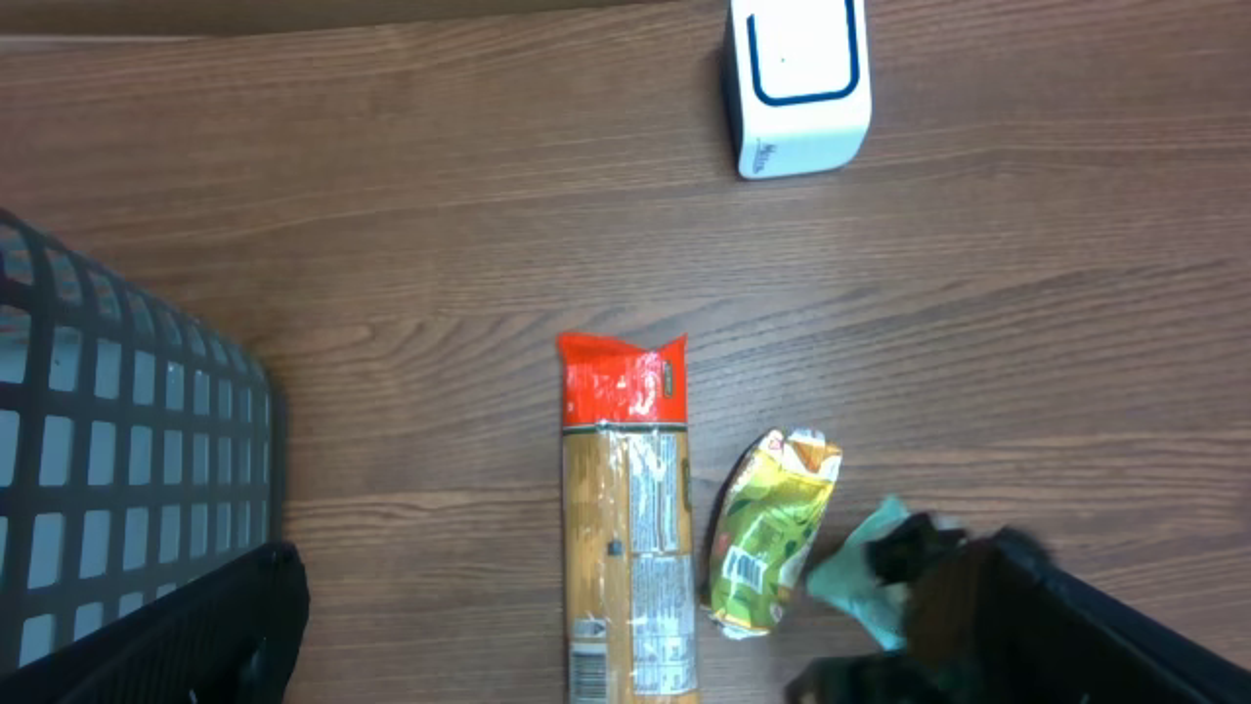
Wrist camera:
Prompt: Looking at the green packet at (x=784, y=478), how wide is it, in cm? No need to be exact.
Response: 6 cm

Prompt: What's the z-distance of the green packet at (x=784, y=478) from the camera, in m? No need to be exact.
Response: 0.41 m

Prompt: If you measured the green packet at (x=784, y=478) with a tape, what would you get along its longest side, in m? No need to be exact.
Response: 0.13 m

